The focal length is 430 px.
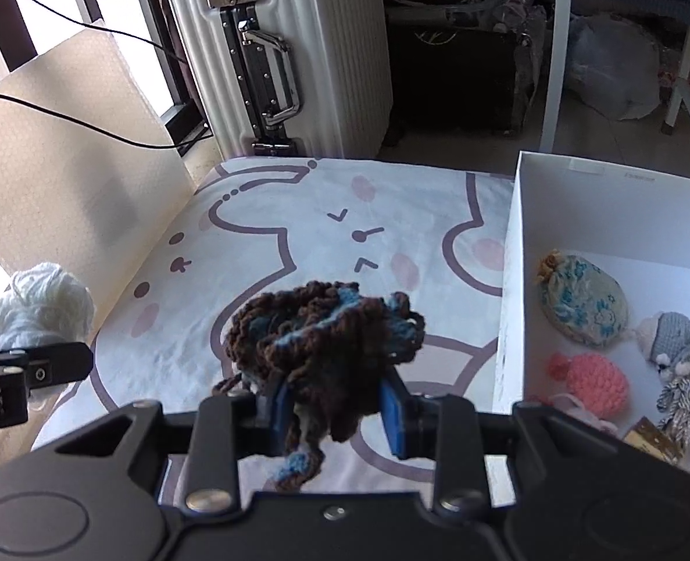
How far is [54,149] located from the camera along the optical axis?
39.8 cm

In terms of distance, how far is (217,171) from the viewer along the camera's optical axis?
0.611 meters

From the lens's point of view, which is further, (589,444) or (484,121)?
(484,121)

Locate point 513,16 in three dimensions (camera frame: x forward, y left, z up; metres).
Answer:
(0.767, -0.371, 0.573)

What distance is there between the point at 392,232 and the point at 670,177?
30.4cm

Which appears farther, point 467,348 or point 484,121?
point 484,121

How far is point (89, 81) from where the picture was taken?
1.406 feet

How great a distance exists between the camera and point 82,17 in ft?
1.415

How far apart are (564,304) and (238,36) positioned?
498 mm

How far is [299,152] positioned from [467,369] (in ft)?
1.349

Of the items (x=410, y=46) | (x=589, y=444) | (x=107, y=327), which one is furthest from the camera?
(x=410, y=46)

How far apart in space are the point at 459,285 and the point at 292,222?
209 millimetres

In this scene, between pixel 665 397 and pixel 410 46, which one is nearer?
pixel 665 397

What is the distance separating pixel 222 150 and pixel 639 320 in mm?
624

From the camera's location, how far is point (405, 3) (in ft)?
2.536

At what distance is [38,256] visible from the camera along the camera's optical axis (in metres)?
0.395

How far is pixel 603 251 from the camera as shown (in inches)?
15.98

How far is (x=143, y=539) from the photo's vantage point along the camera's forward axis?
0.045 m

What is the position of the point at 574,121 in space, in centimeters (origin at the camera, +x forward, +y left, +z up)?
(87.7, -54.5, 37.3)

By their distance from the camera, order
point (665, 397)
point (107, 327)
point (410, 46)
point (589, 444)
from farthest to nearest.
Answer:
point (410, 46), point (107, 327), point (665, 397), point (589, 444)

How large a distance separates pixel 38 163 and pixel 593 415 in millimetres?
584

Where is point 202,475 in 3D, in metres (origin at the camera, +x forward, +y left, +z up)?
(0.062, 0.023, -0.032)

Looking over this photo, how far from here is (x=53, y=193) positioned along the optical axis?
15.98 inches
